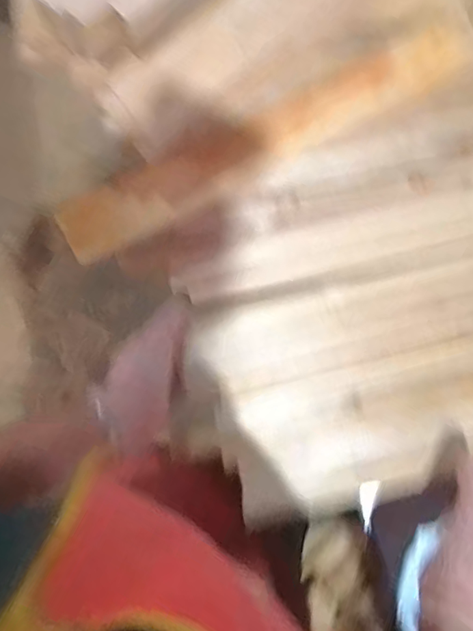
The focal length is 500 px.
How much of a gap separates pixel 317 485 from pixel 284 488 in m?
0.034

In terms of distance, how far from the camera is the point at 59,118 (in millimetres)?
1363

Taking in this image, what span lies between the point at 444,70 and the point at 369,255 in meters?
0.213

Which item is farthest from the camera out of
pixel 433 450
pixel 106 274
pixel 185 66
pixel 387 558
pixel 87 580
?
pixel 106 274

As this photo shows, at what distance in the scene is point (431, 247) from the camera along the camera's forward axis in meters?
0.543

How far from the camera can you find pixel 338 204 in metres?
0.553

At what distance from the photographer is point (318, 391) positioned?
53.7 cm

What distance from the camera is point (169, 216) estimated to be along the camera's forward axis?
530 mm

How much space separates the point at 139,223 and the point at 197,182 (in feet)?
0.247

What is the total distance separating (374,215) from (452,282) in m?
0.110

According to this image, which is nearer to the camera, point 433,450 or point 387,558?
point 433,450

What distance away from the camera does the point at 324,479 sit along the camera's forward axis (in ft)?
1.758

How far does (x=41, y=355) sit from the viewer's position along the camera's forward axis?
53.77 inches

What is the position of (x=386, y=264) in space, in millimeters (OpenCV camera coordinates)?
(166, -58, 543)

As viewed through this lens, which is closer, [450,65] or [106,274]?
[450,65]

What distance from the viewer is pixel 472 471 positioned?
18.73 inches

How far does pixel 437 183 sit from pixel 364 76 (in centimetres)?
14.9

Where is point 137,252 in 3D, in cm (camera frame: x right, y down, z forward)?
(-10.7, -7.1, 54.9)

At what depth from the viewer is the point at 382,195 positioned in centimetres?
55.2

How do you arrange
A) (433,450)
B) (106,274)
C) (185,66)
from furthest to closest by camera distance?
1. (106,274)
2. (433,450)
3. (185,66)

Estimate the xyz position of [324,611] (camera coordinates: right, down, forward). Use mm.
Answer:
(202, 653, 1244)

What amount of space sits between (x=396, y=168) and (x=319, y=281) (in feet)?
0.529

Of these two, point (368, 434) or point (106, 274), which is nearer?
point (368, 434)
